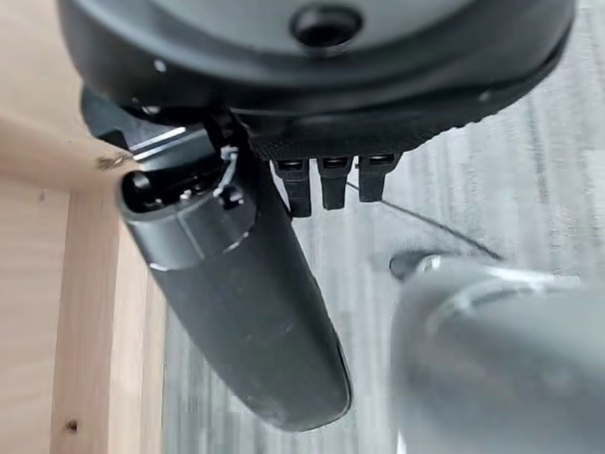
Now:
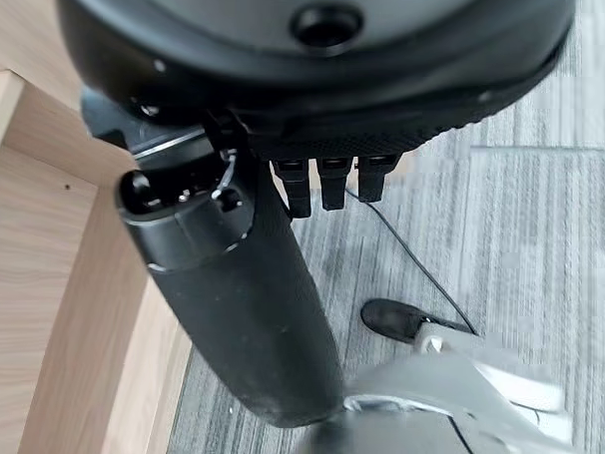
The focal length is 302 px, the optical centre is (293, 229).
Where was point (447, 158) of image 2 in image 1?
hidden
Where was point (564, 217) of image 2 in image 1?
hidden
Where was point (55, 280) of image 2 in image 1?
[50, 273]
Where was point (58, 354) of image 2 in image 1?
[66, 332]
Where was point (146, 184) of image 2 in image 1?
on the gripper
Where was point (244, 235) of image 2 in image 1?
on the gripper
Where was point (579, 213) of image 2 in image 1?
hidden
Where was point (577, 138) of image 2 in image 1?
hidden
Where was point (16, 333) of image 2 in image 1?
[26, 317]
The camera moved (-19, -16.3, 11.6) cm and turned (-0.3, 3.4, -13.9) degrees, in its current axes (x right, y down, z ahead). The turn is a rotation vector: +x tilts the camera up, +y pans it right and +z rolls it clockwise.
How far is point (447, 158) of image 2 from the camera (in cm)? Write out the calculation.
In image 1: hidden, so can't triangulate
Depth by eye ≈ 62.1 cm
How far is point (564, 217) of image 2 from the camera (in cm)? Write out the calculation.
In image 1: hidden, so can't triangulate
Depth by eye ≈ 54.5 cm
